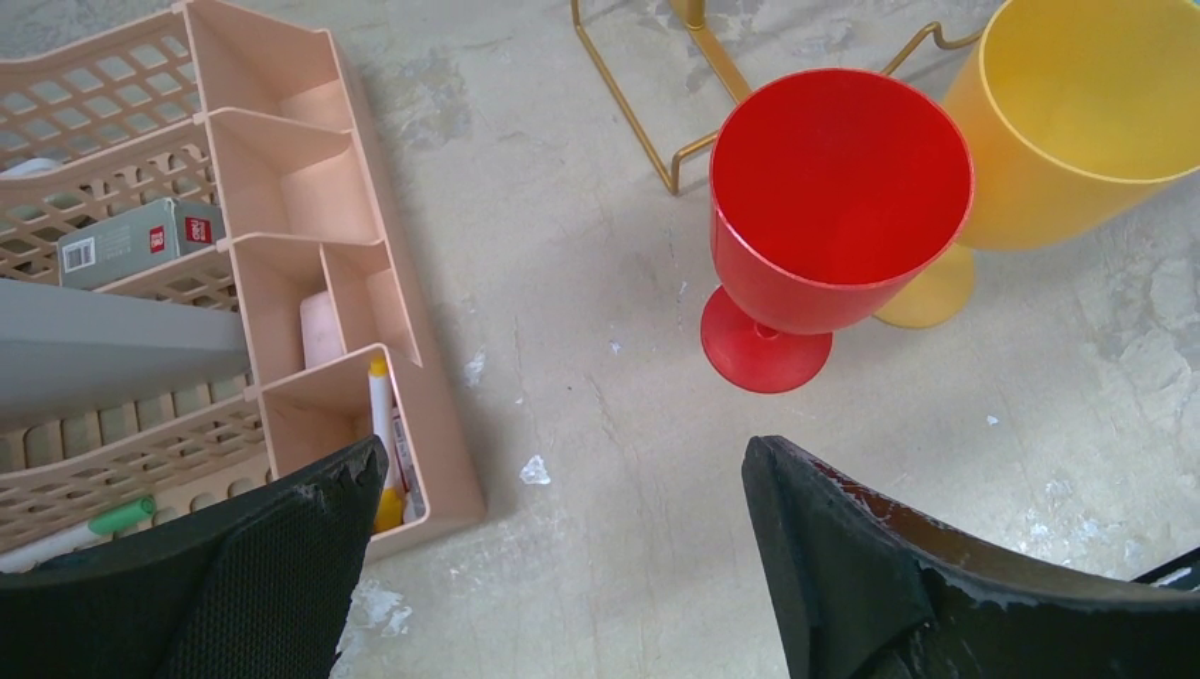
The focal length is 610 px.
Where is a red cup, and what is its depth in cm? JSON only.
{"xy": [844, 176], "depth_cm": 24.5}
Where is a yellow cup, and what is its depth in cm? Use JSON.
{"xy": [1073, 98], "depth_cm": 24.7}
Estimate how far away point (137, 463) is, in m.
0.300
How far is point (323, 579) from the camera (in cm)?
11.5
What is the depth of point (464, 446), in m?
0.347
